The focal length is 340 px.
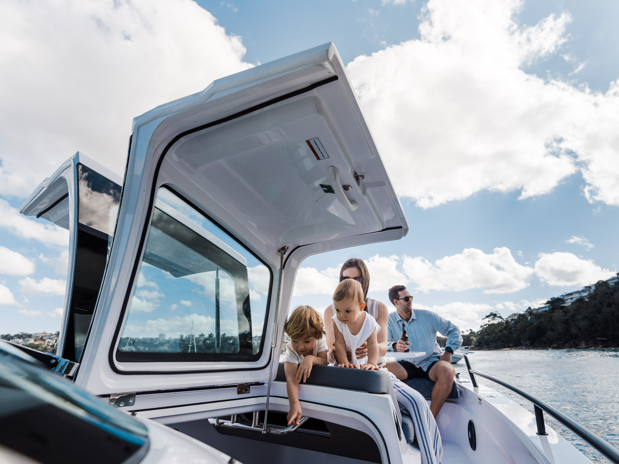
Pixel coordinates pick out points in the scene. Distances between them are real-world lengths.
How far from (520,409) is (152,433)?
3141 mm

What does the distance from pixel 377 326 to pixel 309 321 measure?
522mm

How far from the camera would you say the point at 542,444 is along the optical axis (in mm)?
2015

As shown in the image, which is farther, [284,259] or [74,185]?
[284,259]

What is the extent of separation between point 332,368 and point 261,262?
2.64ft

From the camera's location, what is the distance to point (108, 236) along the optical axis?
1.32 meters

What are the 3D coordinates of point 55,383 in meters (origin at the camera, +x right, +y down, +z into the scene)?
(-0.36, 0.22, 0.49)

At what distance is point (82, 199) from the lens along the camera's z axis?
1.29m

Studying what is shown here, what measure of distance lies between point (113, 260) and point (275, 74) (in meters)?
0.82

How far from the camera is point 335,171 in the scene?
1516 millimetres

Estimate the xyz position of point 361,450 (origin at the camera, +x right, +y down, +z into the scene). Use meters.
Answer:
(0.27, 1.15, 1.76)

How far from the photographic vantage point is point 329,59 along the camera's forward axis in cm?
96

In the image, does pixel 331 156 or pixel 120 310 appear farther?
pixel 331 156

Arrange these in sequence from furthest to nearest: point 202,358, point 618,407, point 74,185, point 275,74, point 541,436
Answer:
point 618,407
point 541,436
point 202,358
point 74,185
point 275,74

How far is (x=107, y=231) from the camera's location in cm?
132

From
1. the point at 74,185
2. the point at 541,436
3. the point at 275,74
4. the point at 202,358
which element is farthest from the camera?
the point at 541,436

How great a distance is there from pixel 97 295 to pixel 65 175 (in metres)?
0.51

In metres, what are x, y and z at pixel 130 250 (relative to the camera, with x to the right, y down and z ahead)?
(-0.62, 0.07, 1.21)

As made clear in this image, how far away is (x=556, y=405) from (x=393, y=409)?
75.3 ft

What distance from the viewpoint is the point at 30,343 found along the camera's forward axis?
110cm

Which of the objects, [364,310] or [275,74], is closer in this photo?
[275,74]

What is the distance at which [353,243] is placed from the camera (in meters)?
2.30

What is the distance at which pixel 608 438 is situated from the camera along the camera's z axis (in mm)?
11449
